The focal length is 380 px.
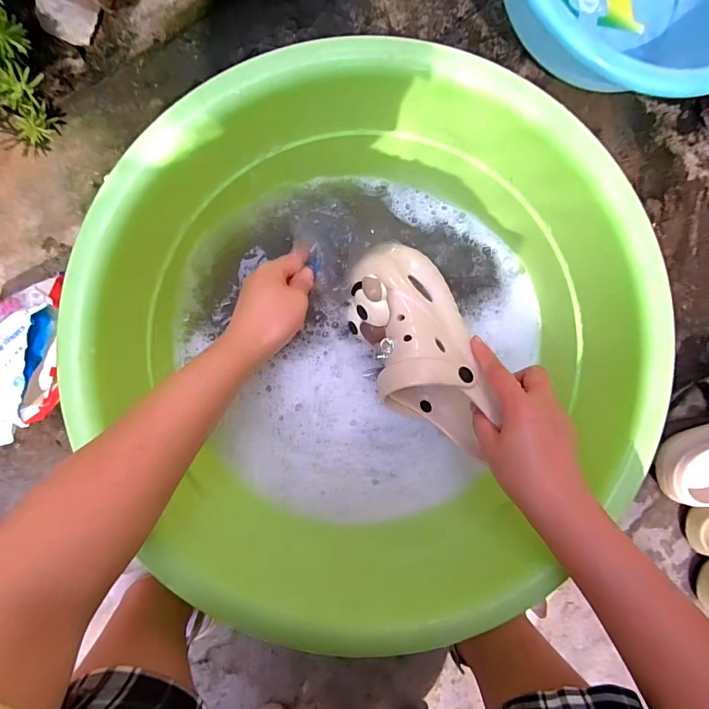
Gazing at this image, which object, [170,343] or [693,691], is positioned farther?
[170,343]

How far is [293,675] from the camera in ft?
1.590

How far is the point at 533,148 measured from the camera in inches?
11.93

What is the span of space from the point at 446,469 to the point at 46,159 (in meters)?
0.543

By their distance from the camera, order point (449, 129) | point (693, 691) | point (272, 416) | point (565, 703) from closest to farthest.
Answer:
1. point (693, 691)
2. point (565, 703)
3. point (449, 129)
4. point (272, 416)

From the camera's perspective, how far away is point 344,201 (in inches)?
15.58

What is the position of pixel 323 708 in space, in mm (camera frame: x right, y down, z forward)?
(-39, 453, 488)

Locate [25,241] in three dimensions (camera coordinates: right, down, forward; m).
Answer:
(-0.362, -0.124, 0.420)

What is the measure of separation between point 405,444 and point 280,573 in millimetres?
174

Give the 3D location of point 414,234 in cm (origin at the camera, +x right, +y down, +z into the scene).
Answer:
(6.4, -12.6, 40.2)

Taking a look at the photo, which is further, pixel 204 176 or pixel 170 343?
pixel 170 343

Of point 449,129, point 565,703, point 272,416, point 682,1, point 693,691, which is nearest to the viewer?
point 693,691

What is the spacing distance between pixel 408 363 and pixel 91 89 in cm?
43.6

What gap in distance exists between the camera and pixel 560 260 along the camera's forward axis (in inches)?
13.83

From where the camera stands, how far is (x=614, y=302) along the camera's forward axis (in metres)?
0.319

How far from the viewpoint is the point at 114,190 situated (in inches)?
10.21

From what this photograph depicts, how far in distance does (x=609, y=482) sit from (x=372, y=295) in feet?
0.832

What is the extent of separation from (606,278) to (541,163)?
0.109m

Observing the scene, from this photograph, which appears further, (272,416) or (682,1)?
(682,1)

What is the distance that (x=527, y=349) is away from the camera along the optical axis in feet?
1.350

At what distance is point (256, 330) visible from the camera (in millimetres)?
303

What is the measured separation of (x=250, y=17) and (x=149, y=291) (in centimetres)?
33.7

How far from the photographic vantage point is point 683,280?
0.518m
